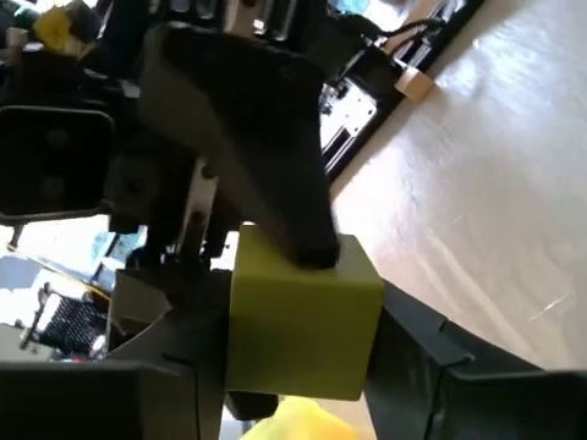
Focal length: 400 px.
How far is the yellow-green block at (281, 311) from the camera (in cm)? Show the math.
Actual size ≈ 3.0 cm
Endpoints: (229, 306), (377, 321)
Size in pixels = sqrt((377 - 229)^2 + (321 - 306)^2) = 149 px
Depth = focal length * actual size / size in pixels = 400 * 3.0 / 149 = 8.1 cm
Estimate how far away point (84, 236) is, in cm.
359.3
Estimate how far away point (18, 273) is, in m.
3.455
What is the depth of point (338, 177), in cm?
60.0
